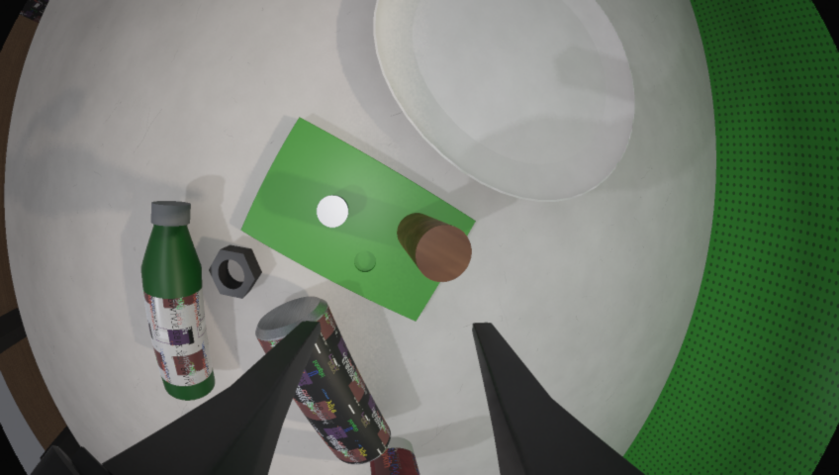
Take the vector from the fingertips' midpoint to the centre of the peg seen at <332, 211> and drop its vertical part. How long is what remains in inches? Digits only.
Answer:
1.8
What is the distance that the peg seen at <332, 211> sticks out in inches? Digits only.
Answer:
0.6
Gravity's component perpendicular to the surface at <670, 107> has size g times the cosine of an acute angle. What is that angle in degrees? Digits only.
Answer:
0
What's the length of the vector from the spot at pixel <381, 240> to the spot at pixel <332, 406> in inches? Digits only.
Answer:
4.5
